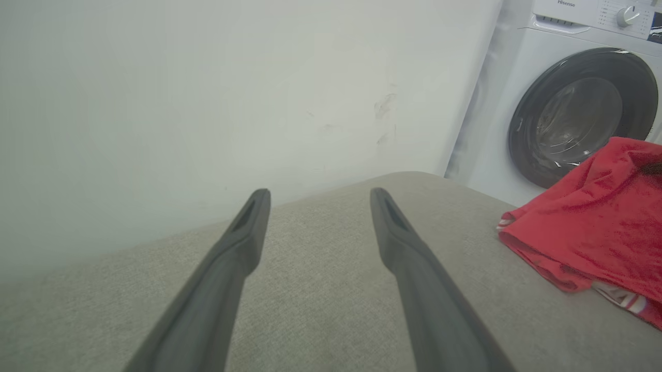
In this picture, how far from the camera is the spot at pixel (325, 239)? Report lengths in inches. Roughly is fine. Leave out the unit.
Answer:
12
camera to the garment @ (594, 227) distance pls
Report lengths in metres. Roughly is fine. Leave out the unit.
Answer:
0.28
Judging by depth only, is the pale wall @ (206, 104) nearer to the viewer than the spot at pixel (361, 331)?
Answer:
No
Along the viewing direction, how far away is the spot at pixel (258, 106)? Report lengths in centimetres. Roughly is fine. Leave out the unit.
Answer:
45
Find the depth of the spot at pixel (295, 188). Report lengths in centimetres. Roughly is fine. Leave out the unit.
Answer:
57
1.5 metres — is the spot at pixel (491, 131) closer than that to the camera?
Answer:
Yes
